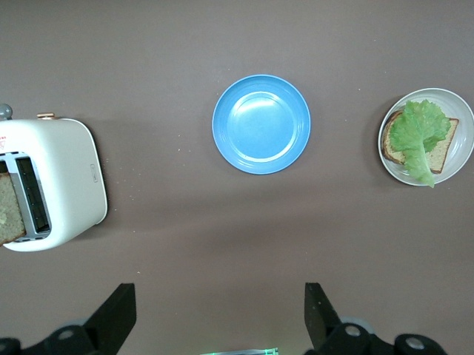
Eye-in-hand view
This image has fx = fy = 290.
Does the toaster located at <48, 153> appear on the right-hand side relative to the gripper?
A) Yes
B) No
B
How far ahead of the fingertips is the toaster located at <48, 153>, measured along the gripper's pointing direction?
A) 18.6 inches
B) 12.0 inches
B
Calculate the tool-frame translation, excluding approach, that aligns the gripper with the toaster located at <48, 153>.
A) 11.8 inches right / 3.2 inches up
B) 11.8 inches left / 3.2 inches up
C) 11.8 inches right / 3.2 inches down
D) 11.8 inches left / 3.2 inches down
B
